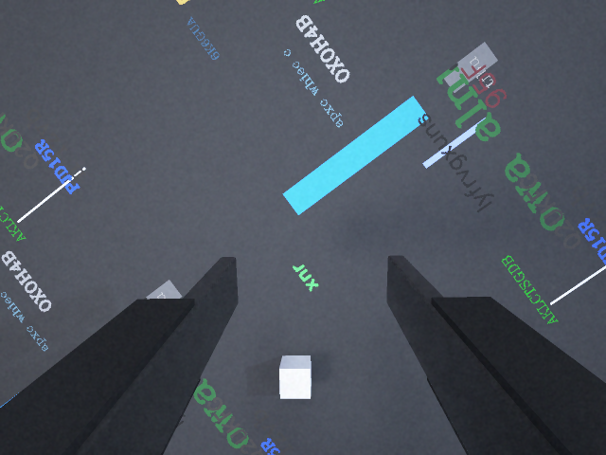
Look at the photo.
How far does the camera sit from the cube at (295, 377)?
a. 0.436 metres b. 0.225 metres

b

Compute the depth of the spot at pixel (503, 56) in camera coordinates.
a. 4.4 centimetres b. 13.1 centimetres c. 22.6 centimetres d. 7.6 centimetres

c

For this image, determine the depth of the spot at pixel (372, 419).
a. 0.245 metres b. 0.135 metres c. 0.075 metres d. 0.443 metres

a

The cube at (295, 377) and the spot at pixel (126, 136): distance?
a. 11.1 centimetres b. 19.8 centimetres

b

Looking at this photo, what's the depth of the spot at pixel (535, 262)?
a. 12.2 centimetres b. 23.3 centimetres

b

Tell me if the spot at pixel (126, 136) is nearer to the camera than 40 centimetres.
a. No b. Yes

b

